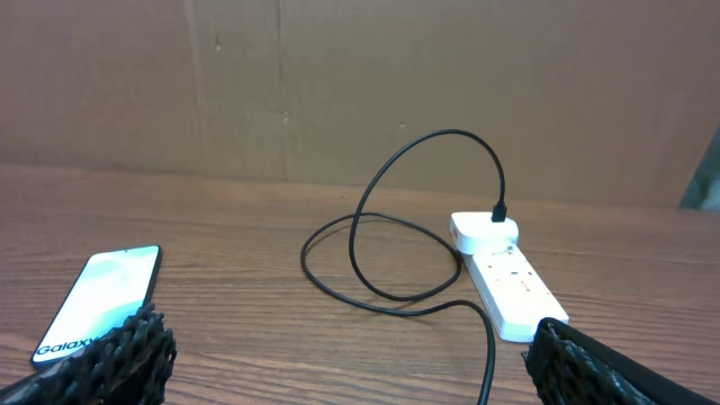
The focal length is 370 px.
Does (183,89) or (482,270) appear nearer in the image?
(482,270)

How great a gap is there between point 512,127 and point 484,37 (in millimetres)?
141

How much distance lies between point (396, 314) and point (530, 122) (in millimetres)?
383

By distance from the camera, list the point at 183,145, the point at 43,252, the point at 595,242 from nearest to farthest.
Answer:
the point at 43,252 < the point at 595,242 < the point at 183,145

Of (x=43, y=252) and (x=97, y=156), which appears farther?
(x=97, y=156)

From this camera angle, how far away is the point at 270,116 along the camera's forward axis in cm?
60.0

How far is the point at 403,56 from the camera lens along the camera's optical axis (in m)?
0.538

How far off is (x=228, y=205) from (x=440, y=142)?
34.5 cm

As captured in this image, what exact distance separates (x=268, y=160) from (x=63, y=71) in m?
0.372

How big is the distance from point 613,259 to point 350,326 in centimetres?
34.3

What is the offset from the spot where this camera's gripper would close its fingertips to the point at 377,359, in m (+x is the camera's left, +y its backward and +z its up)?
(-0.018, -0.210, -0.098)

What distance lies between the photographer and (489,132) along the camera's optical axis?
1.869ft

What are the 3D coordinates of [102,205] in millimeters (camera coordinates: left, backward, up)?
(381, -543, -7)

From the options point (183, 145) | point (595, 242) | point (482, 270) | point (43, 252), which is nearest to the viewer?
point (482, 270)

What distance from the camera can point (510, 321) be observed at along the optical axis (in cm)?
32.0

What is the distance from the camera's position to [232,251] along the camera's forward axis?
44.4 cm

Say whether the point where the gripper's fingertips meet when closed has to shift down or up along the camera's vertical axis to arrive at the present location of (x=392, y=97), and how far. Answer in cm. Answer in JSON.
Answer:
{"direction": "up", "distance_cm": 19.5}

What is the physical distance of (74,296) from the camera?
0.352 m

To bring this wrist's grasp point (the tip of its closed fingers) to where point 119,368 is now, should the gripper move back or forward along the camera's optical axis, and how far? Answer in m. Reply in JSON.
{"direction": "back", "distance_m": 0.017}

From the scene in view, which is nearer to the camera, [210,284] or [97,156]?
[210,284]

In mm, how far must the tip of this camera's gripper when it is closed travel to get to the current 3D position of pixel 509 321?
272

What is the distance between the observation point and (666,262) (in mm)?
443

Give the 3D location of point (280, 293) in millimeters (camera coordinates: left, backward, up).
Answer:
(79, -377, -95)

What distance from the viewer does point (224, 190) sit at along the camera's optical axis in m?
0.600

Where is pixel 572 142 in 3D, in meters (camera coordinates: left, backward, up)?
(-0.333, -0.561, 0.090)

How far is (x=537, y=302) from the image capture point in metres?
0.334

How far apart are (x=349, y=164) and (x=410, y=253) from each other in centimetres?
22.7
